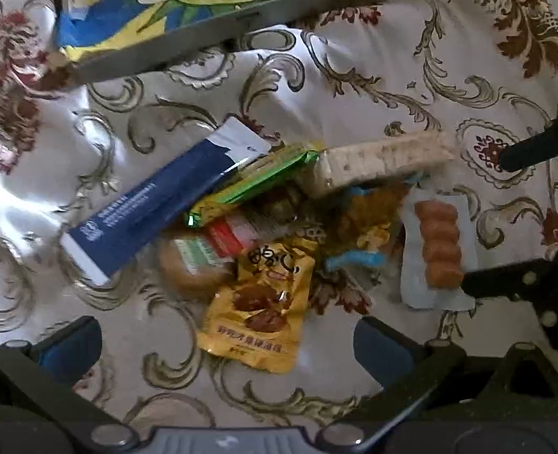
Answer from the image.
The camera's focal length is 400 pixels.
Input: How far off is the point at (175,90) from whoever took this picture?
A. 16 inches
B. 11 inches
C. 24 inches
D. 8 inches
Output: B. 11 inches
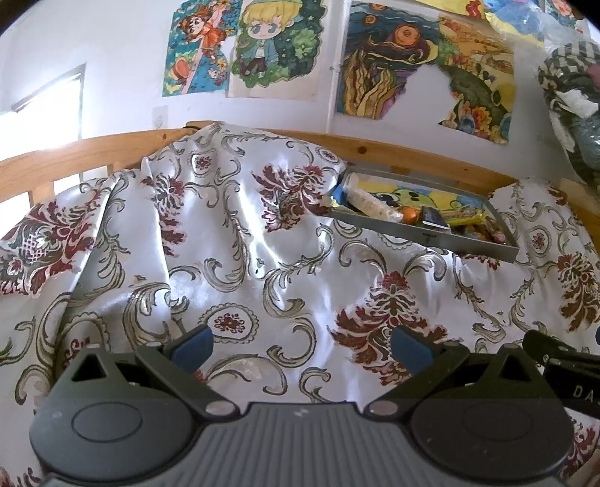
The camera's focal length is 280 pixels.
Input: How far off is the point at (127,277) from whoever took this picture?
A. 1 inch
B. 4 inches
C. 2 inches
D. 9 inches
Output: D. 9 inches
